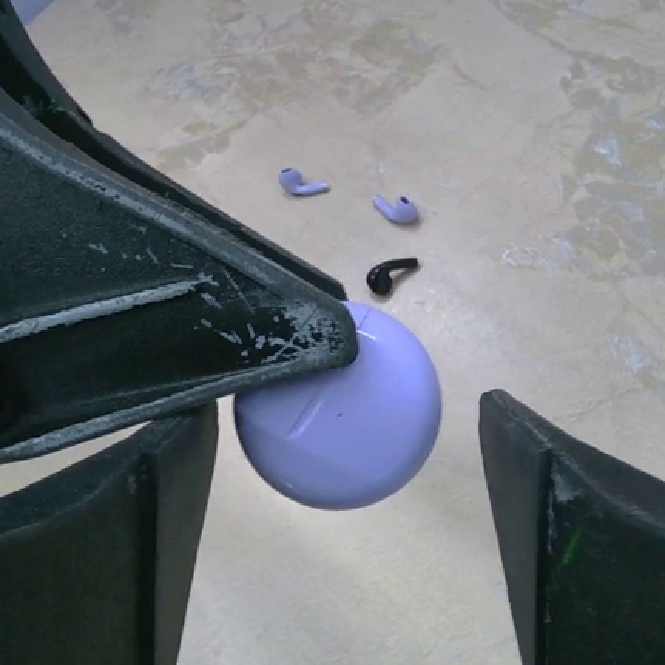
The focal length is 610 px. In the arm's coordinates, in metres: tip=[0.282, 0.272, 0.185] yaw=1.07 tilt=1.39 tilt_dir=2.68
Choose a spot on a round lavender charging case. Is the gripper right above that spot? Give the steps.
Round lavender charging case: pixel (337, 438)
Going straight down, the gripper lands at: (348, 402)
Gap right in the image ≈ -0.001 m
Gap up in the image ≈ -0.012 m
Image right, in the arm's axes = (cos(yaw), sin(yaw)) = (cos(1.07), sin(1.07)) = (0.480, 0.877)
Image up, in the arm's axes = (-sin(yaw), cos(yaw)) = (-0.877, 0.480)
Move = gap right × image right + gap up × image up = -0.001 × (0.480, 0.877) + (-0.012) × (-0.877, 0.480) = (0.010, -0.007) m
Target = tip + move = (0.282, 0.272) + (0.010, -0.007) = (0.292, 0.265) m
Distance to move = √(0.010² + (-0.007)²) = 0.012 m
Lined up (within 0.02 m)? 0.012 < 0.02, so yes
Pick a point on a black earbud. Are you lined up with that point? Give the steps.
Black earbud: pixel (378, 280)
Going straight down, the gripper lands at: (348, 402)
Gap right in the image ≈ -0.022 m (measured in the arm's xy plane; from this camera angle, the point appears right of the landing spot)
Gap up in the image ≈ 0.137 m
Image right, in the arm's axes = (cos(yaw), sin(yaw)) = (cos(1.07), sin(1.07)) = (0.480, 0.877)
Image up, in the arm's axes = (-sin(yaw), cos(yaw)) = (-0.877, 0.480)
Move = gap right × image right + gap up × image up = -0.022 × (0.480, 0.877) + 0.137 × (-0.877, 0.480) = (-0.131, 0.046) m
Target = tip + move = (0.282, 0.272) + (-0.131, 0.046) = (0.151, 0.318) m
Distance to move = √((-0.131)² + 0.046²) = 0.139 m
Lined up (within 0.02 m)? 0.139 ≥ 0.02, so no
